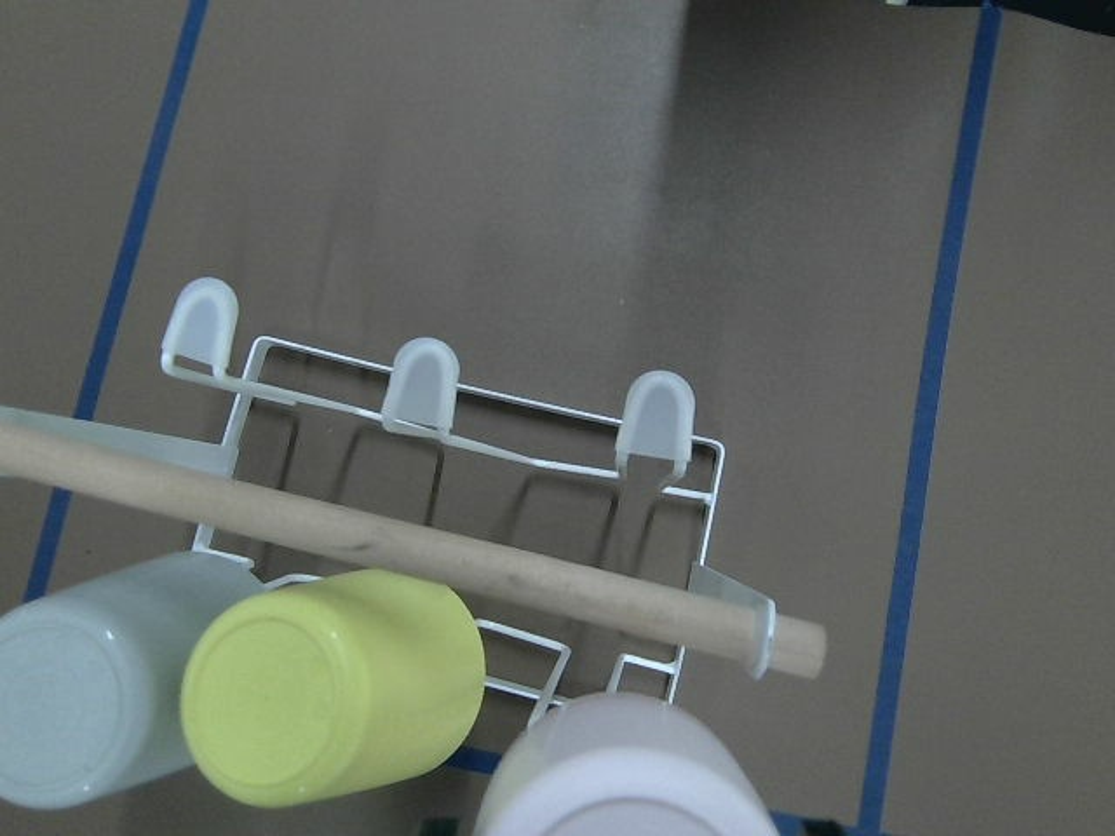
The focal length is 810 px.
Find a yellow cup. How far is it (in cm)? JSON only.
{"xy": [335, 687], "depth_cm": 21.6}
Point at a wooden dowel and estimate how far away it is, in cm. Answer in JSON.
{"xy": [358, 539], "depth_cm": 20.7}
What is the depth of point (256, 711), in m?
0.215
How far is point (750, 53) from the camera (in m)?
0.406
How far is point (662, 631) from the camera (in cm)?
20.3
